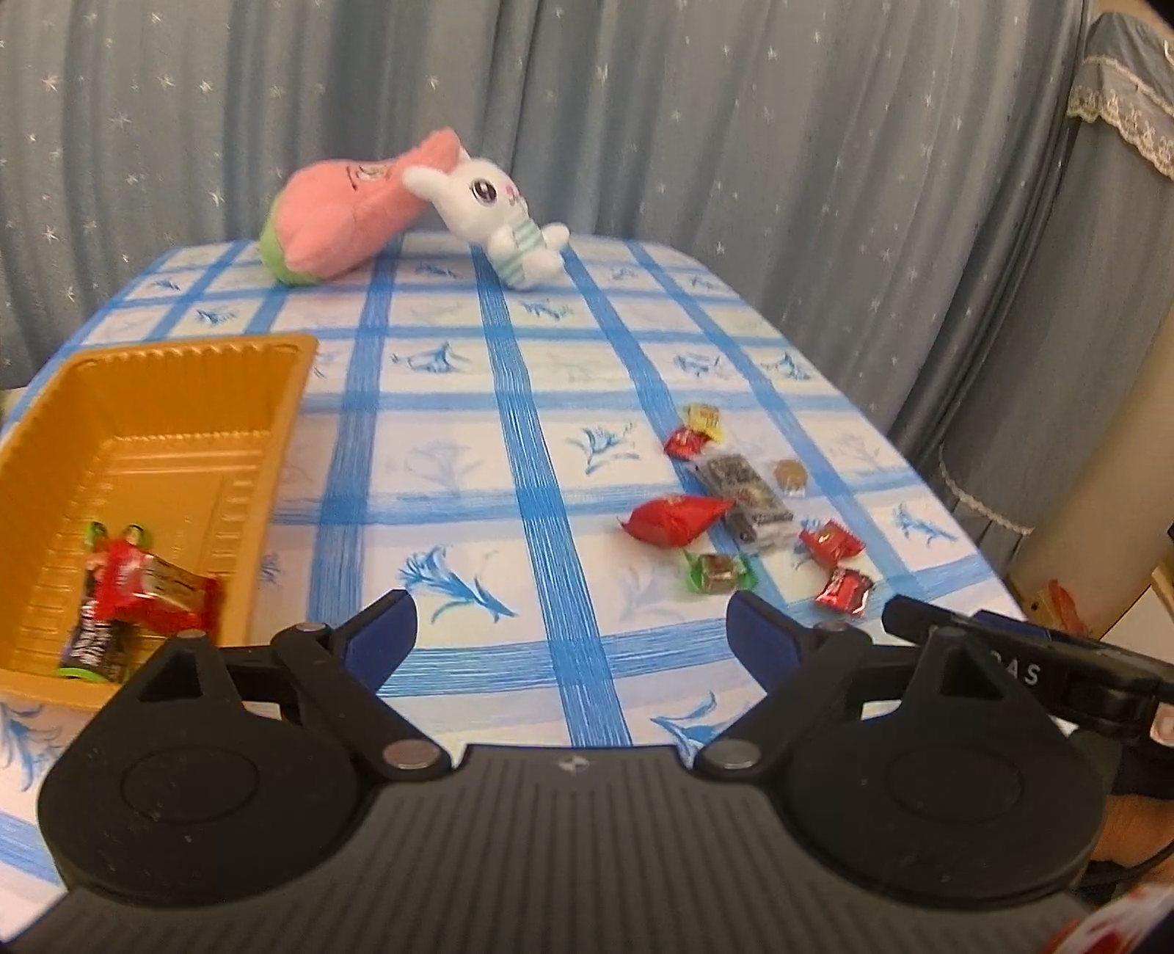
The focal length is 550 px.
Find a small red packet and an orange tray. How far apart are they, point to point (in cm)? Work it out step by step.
Small red packet: at (666, 521), depth ≈ 31.1 cm
Orange tray: at (169, 439), depth ≈ 32.3 cm
Difference across the image ≈ 35.5 cm
Depth difference = 32.3 - 31.1 = 1.2 cm
Total distance = sqrt(difference across the image^2 + depth difference^2) = sqrt(35.5^2 + 1.2^2) = 35.5 cm
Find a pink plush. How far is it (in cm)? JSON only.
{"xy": [336, 210], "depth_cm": 47.8}
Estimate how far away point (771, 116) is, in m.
0.735
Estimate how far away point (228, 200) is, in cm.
63.6
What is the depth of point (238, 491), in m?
0.303
